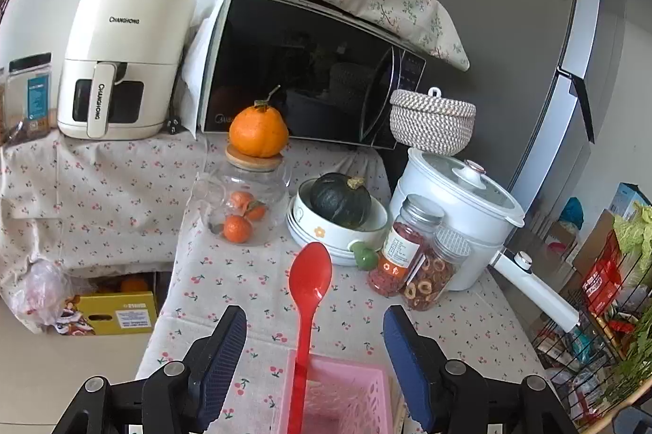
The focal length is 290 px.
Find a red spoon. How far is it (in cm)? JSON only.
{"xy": [310, 273], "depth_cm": 19.0}
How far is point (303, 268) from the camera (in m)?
0.190
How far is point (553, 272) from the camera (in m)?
1.610
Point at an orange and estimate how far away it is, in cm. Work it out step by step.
Location: (237, 228)
Opposite edges: (223, 226), (251, 233)
Apparent size = sqrt((251 - 223)^2 + (233 - 226)^2) = 29 px
True size ≈ 4.2 cm
Distance from the camera = focal length * true size / apparent size = 290 * 4.2 / 29 = 42.0 cm
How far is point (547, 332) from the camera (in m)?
0.496
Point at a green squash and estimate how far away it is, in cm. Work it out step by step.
Location: (339, 197)
Opposite edges: (310, 193), (370, 206)
Apparent size = sqrt((370 - 310)^2 + (206 - 193)^2) = 61 px
True size ≈ 9.5 cm
Distance from the camera = focal length * true size / apparent size = 290 * 9.5 / 61 = 45.2 cm
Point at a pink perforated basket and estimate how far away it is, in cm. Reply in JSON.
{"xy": [347, 429], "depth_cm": 21.5}
